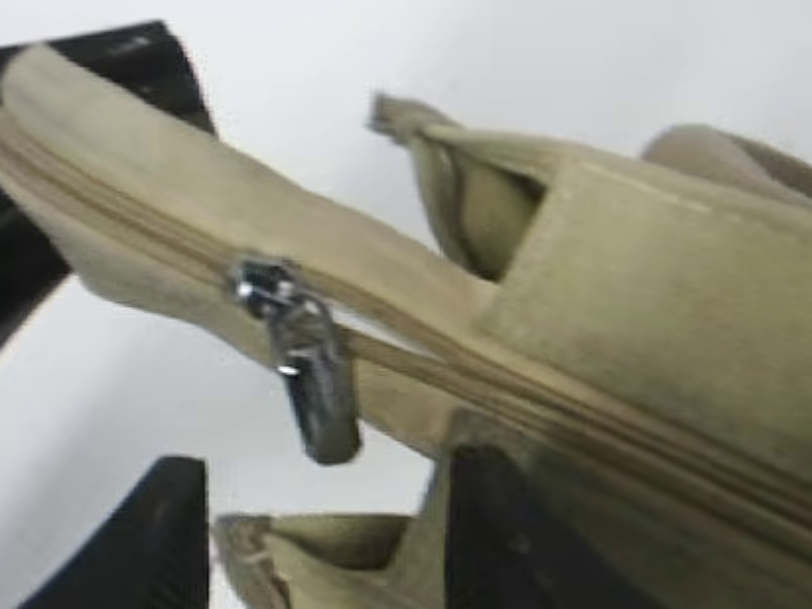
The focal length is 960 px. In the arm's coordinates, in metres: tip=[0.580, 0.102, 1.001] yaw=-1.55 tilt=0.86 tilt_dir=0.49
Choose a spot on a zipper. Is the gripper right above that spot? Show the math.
Zipper: pixel (491, 395)
Going straight down, the gripper lands at: (411, 549)
Offset right in the image: about 0.015 m
Offset up in the image: about 0.021 m
Image right, in the arm's axes = (cos(yaw), sin(yaw)) = (cos(-1.55), sin(-1.55)) = (0.021, -1.000)
Image up, in the arm's axes = (-sin(yaw), cos(yaw)) = (1.000, 0.021)
Move = offset right * image right + offset up * image up = 0.015 * (0.021, -1.000) + 0.021 * (1.000, 0.021) = (0.021, -0.015) m
New position = tip + move = (0.580, 0.102) + (0.021, -0.015) = (0.601, 0.087) m
Length of the move = sqrt(0.021^2 + (-0.015)^2) = 0.026 m
Lined up (within 0.02 m)? 0.026 >= 0.02, so no
